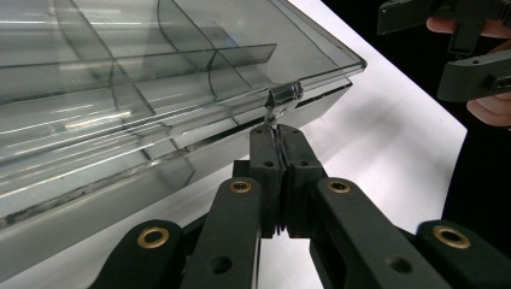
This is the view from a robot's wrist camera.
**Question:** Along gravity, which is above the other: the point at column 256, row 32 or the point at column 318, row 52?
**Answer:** The point at column 318, row 52 is higher.

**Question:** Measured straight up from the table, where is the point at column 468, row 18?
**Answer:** It's 10.3 centimetres up.

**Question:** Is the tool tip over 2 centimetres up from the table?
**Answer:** yep

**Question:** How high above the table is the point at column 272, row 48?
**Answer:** Its height is 2.3 centimetres.

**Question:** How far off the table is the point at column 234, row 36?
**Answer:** It's 0.0 centimetres up.

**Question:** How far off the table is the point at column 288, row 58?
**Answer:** Its height is 2.6 centimetres.

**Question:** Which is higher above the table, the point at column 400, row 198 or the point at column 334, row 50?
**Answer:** The point at column 334, row 50 is higher.

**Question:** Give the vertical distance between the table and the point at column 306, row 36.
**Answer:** It's 4.6 centimetres up.

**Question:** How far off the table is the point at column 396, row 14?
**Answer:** It's 7.8 centimetres up.

